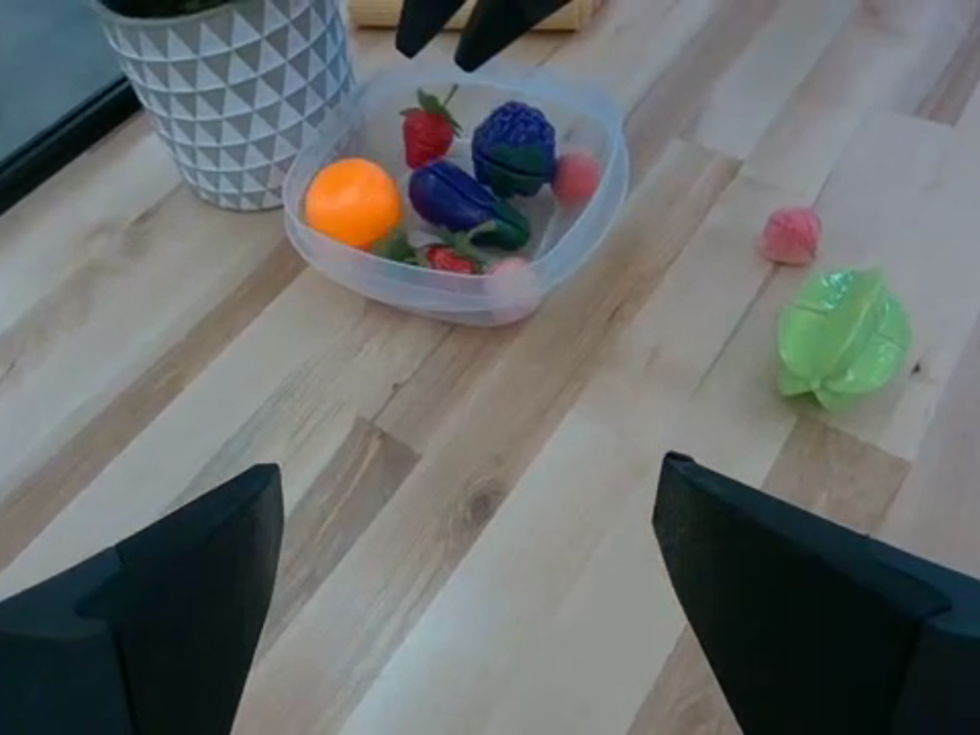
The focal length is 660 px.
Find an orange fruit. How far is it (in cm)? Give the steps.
Location: (352, 194)
Endpoints: (312, 180), (398, 223)
Size in pixels = √((398 − 312)² + (223 − 180)²) = 96 px
Actual size ≈ 5.2 cm
Depth = focal length × actual size / size in pixels = 660 × 5.2 / 96 = 35.8 cm
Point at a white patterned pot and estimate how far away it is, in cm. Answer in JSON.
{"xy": [239, 72], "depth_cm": 34.6}
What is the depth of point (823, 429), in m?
0.296
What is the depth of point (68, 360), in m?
0.381
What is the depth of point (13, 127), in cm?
207.8
